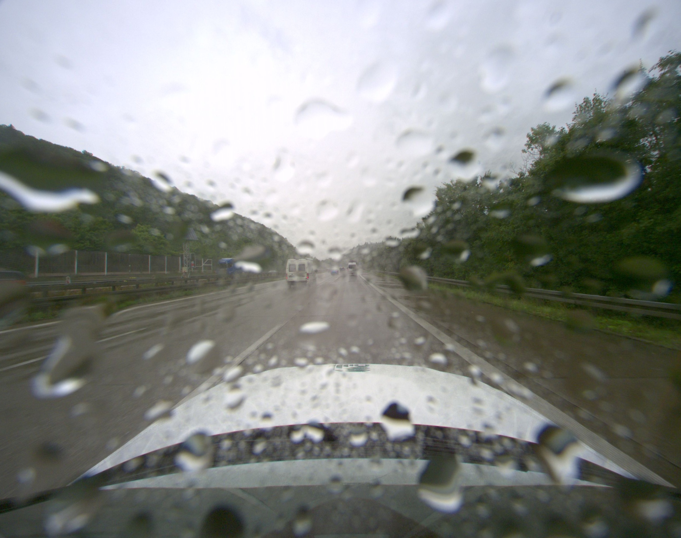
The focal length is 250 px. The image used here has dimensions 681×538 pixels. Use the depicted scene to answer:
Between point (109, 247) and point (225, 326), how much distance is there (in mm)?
44583

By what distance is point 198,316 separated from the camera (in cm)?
876

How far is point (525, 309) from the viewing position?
8.31 meters

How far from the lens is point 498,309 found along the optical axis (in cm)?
958

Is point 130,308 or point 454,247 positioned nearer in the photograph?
point 130,308

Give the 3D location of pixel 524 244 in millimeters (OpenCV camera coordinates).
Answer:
(9961, -1260, 14134)

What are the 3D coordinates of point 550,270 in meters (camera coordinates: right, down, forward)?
(10.24, 0.15, 12.73)

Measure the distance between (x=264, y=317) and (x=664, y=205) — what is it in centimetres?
1425

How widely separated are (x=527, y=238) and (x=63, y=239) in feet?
160

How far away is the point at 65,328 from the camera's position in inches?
290

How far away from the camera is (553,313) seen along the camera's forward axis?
7.72 metres

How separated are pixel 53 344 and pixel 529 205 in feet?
58.2

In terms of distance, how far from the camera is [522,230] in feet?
45.8

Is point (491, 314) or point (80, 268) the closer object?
point (491, 314)

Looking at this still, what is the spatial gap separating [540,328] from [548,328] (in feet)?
0.53

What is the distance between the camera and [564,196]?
37.9 feet

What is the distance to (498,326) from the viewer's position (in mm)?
6584

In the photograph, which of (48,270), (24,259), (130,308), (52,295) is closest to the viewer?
(52,295)

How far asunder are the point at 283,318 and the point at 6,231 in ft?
129

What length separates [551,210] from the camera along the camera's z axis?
1422 centimetres

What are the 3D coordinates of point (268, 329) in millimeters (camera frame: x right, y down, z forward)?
(-2043, 1623, 6822)

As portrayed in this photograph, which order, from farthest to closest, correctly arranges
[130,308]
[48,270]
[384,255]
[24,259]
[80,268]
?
[384,255] > [80,268] > [48,270] > [24,259] > [130,308]
